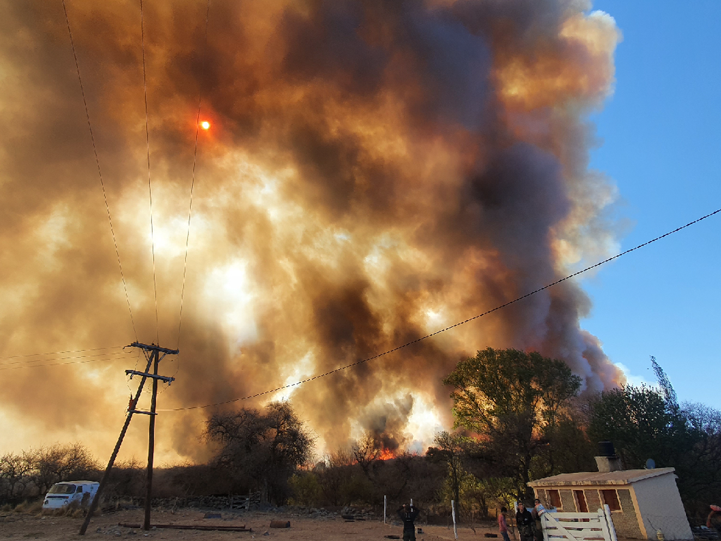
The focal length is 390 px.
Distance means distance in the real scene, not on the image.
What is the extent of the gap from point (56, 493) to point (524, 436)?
35162 mm

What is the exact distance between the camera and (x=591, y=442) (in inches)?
1285

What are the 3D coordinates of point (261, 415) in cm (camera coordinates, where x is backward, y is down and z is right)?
(-4885, 1822, -1226)

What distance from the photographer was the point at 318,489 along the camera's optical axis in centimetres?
4574

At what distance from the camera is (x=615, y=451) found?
3078 cm

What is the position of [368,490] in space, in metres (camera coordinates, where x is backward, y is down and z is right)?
(-45.08, 25.44, 0.90)

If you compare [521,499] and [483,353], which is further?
[483,353]

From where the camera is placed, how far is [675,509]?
19.6 m

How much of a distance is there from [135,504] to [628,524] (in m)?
45.6

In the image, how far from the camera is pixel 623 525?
1942cm

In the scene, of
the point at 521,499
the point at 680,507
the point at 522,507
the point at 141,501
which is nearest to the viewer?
the point at 522,507

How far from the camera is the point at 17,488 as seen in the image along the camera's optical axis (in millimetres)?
42595

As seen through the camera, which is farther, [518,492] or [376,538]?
[518,492]

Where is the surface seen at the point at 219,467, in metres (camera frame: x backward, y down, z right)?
(-47.11, 23.80, -16.83)

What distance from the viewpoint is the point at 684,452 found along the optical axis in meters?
29.5

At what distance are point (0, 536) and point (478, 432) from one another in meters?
33.8

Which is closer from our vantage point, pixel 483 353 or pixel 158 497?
pixel 483 353

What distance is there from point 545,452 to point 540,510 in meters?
23.9

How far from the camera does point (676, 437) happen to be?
2980 cm

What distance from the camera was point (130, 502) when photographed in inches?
1635

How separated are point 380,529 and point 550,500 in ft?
34.8

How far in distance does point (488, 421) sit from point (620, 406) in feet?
35.7

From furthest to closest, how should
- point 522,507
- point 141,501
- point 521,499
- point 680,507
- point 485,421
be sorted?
point 141,501
point 485,421
point 521,499
point 680,507
point 522,507
